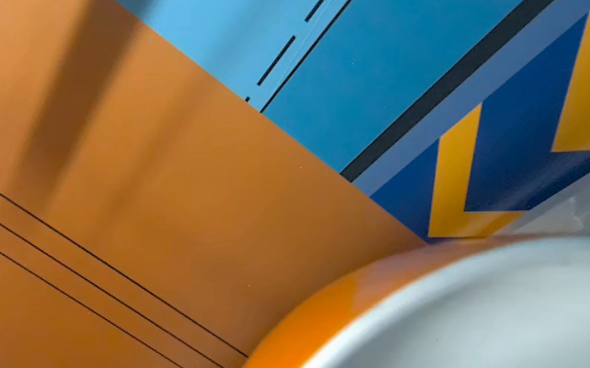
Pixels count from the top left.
**Is the surface at (x=102, y=122) less than 20 cm out from the lens? (yes/no)**
no

**Guess how far the surface at (x=522, y=80) is from the lens.**
About 29.2 cm.

**If you stretched a string from the surface at (x=576, y=212) straight to the surface at (x=482, y=2), how long would it be?**
About 10.7 cm, straight-line.

